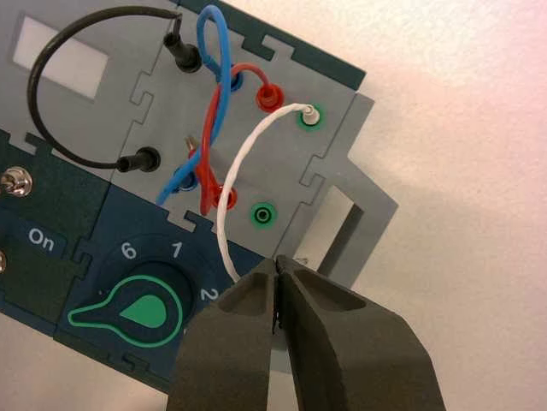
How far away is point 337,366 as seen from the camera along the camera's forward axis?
0.072 metres

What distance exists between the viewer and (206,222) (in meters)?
0.201

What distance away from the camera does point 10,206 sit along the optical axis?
20.5 cm

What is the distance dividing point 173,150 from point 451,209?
210mm

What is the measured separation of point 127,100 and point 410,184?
205 mm

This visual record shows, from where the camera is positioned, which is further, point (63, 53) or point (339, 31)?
point (339, 31)

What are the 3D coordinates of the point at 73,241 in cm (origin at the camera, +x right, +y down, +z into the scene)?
(-11.8, 2.1, 20.8)

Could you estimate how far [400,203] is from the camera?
28.1cm

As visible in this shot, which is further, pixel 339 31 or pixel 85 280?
pixel 339 31

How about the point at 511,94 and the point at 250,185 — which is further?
the point at 511,94

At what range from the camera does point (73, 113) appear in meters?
0.192

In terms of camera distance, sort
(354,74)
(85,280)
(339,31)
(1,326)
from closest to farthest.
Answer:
(354,74), (85,280), (339,31), (1,326)

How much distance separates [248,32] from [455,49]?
0.160 metres

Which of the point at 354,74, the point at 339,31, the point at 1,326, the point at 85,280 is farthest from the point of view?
the point at 1,326

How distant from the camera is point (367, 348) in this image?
0.242 ft

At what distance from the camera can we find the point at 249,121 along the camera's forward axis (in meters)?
0.189

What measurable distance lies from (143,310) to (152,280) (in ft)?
0.060

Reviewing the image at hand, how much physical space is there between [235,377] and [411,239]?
0.804 feet

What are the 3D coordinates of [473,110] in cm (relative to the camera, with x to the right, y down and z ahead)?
(14.3, -6.8, 26.5)

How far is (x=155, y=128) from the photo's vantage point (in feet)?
0.628

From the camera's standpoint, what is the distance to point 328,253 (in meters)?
0.214

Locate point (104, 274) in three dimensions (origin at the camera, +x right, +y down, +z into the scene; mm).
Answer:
(-100, 41, 211)

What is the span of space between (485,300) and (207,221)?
9.19 inches
